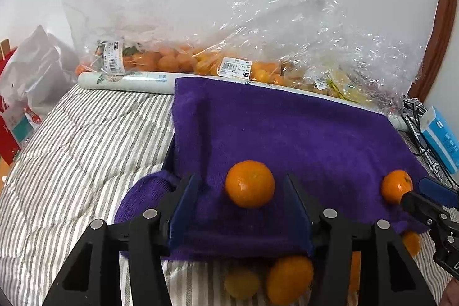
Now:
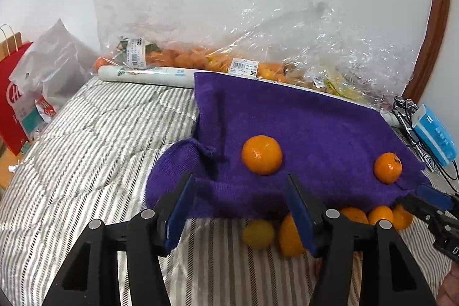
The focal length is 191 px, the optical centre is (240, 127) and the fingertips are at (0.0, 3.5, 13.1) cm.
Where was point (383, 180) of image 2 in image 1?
[391, 202]
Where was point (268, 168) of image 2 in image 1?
[257, 202]
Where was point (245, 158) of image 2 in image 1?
[229, 189]
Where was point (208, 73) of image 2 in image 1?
[192, 78]
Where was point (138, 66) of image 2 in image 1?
[116, 72]
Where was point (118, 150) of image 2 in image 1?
[92, 174]
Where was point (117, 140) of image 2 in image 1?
[91, 162]
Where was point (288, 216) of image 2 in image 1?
[278, 261]
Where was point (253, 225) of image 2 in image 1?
[236, 274]
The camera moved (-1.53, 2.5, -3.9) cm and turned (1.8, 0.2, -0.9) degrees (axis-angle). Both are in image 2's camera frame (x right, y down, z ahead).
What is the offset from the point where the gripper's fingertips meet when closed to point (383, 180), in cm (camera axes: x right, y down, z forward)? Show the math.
In image 1: (391, 202)
Lens distortion: too large to triangulate
Depth by eye ≈ 20.0 cm
Right of the camera ≈ 19.5 cm
Down from the camera ≈ 7.3 cm
From the fingertips = (right, down, depth) − fingertips = (19.5, 7.3, 20.0) − (0.0, 3.5, 13.1) = (19.5, 3.8, 6.9) cm
Is that point where the fingertips would close? no
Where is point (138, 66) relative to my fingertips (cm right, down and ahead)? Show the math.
In image 1: (116, 72)
Lens distortion: too large to triangulate
Depth by eye ≈ 28.1 cm
Right of the camera ≈ -17.4 cm
Down from the camera ≈ -10.5 cm
From the fingertips = (right, down, depth) − fingertips = (-17.4, -10.5, 28.1) − (0.0, 3.5, 13.1) = (-17.4, -14.0, 15.0) cm
Is that point where the fingertips would close? no
